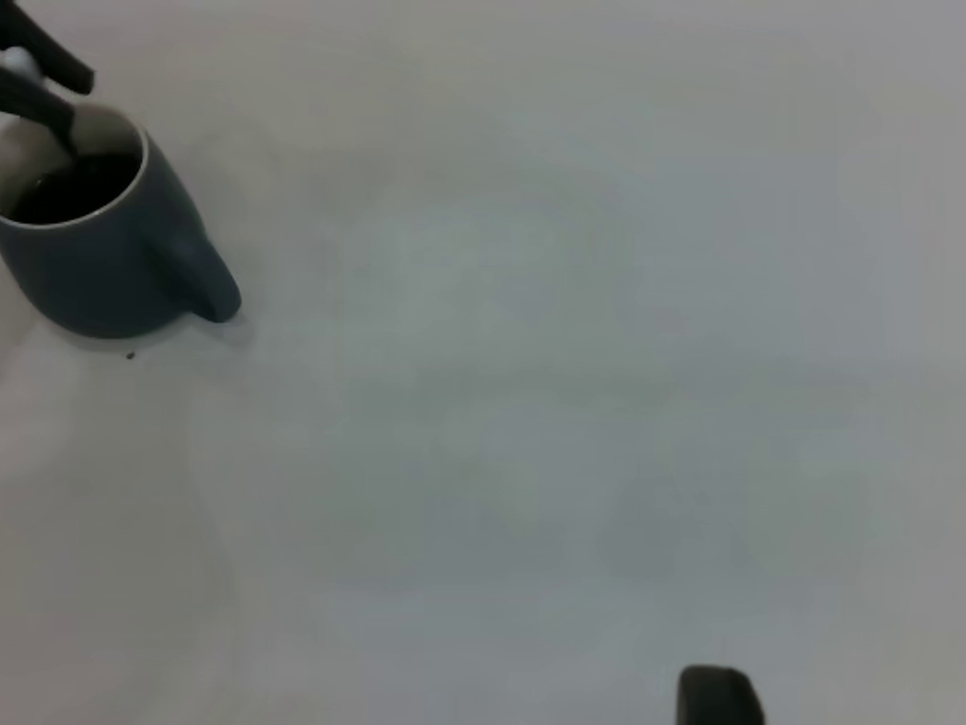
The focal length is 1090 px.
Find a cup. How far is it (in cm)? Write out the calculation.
Location: (112, 271)
Opposite edges: (15, 277), (182, 188)
Size in the image = √((182 − 15)² + (277 − 188)²) = 189 px
Real size ≈ 8.8 cm
Distance from the camera = focal length × real size / size in the image = 1090 × 8.8 / 189 = 50.8 cm
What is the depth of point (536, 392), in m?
0.541
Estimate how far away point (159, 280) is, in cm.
53.2
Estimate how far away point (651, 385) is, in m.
0.543
